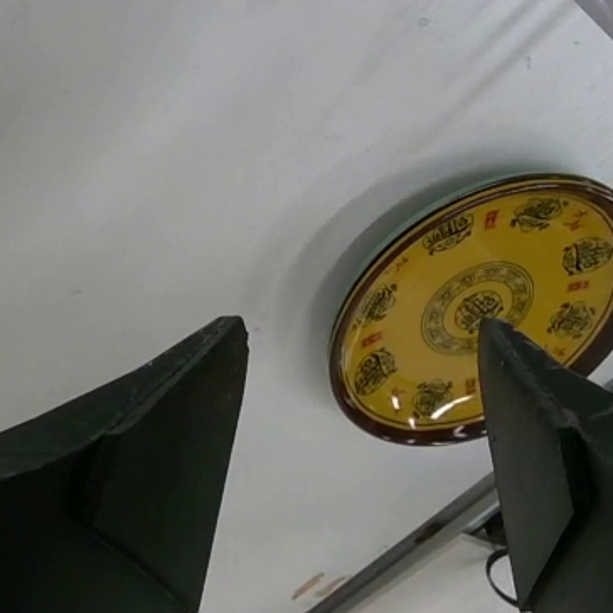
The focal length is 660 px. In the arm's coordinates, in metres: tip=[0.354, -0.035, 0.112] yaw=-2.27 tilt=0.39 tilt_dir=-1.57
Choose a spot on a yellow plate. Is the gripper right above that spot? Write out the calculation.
Yellow plate: pixel (538, 251)
Where the gripper would land: (280, 146)
Error right in the image ≈ 0.104 m
Error up in the image ≈ -0.065 m
Image right, in the arm's axes = (cos(yaw), sin(yaw)) = (cos(-2.27), sin(-2.27)) = (-0.644, -0.765)
Image up, in the arm's axes = (-sin(yaw), cos(yaw)) = (0.765, -0.644)
Move = error right * image right + error up * image up = 0.104 * (-0.644, -0.765) + (-0.065) * (0.765, -0.644) = (-0.117, -0.038) m
Target = tip + move = (0.354, -0.035) + (-0.117, -0.038) = (0.237, -0.073) m
Distance to move = sqrt((-0.117)^2 + (-0.038)^2) = 0.123 m
Lined up (within 0.02 m)? 0.123 >= 0.02, so no
